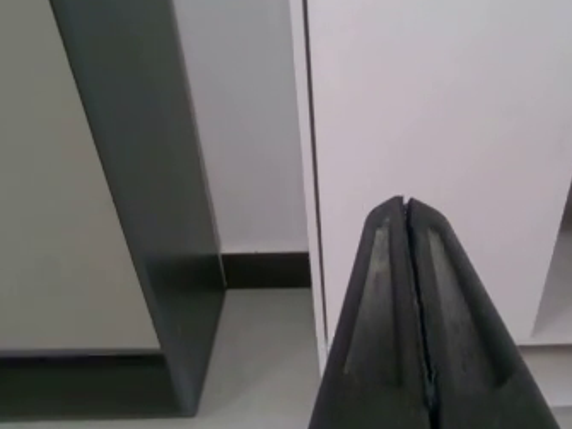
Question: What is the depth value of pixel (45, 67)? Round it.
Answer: approx. 54 centimetres

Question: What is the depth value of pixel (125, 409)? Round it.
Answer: approx. 84 centimetres

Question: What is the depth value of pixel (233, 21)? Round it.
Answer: approx. 82 centimetres

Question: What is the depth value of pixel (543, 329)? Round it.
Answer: approx. 71 centimetres

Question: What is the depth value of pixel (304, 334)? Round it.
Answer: approx. 93 centimetres

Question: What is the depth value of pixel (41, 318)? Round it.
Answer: approx. 73 centimetres

